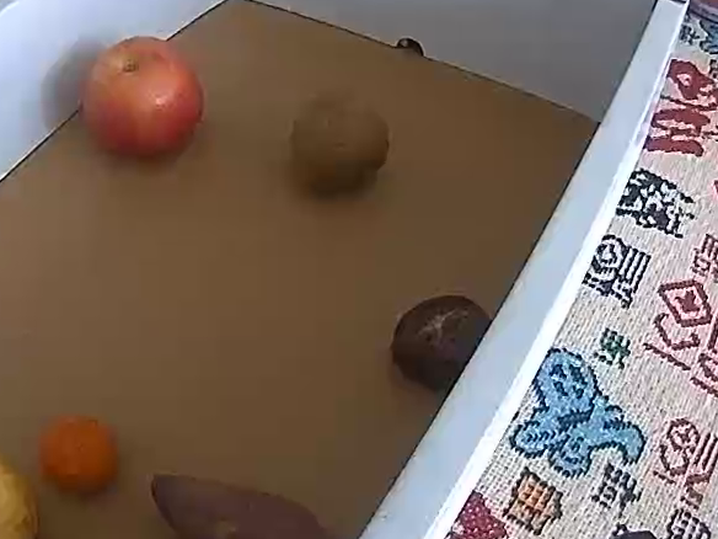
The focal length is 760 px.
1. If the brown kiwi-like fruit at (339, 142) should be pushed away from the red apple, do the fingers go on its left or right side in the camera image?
Left.
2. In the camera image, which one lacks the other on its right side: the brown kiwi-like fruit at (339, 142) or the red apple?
The brown kiwi-like fruit.
